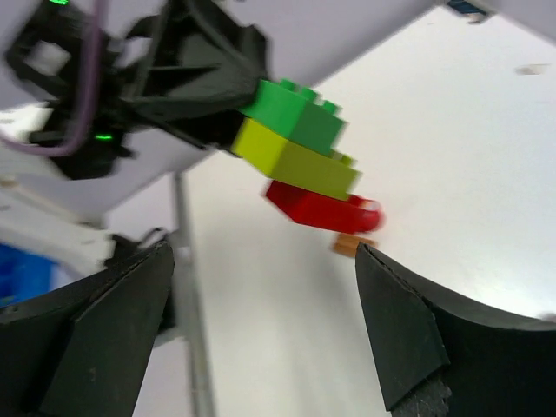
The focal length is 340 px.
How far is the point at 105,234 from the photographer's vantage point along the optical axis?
55.2 centimetres

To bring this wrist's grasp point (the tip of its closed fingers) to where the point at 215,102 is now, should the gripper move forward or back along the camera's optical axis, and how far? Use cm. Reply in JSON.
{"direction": "forward", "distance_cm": 2.3}

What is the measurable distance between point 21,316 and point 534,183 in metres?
0.531

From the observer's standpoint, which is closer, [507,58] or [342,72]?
[507,58]

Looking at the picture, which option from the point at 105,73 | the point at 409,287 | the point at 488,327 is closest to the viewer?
the point at 488,327

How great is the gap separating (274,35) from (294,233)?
0.407m

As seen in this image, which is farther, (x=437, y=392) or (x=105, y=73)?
(x=105, y=73)

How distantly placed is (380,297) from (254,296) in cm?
46.4

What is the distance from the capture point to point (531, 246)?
0.402 meters

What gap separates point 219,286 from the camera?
607mm

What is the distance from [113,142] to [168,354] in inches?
16.36

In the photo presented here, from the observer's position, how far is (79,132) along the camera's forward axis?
0.286 metres

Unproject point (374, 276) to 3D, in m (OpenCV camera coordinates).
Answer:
(0.034, 0.023, 0.121)

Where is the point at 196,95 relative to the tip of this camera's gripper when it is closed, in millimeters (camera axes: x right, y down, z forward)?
(-37, -79, 32)

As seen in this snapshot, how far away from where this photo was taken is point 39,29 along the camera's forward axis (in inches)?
8.90

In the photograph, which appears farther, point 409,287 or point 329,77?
point 329,77

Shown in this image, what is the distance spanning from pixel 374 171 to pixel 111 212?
0.691 meters

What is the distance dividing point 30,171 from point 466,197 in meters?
0.527

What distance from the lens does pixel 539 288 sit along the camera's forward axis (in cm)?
37.9

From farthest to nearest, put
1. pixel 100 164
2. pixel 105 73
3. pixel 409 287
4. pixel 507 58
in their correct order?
pixel 507 58, pixel 100 164, pixel 105 73, pixel 409 287

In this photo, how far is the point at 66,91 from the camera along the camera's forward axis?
0.881 feet

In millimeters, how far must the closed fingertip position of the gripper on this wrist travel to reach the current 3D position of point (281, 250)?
432

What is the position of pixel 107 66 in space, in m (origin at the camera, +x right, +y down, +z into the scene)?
(-0.132, -0.113, 0.259)

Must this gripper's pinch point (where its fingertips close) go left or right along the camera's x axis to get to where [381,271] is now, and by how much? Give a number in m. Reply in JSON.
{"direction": "right", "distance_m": 0.041}

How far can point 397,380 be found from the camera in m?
0.099

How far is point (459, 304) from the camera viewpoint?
0.269ft

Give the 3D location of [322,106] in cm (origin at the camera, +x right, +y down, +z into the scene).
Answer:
(2.0, -4.9, 15.4)
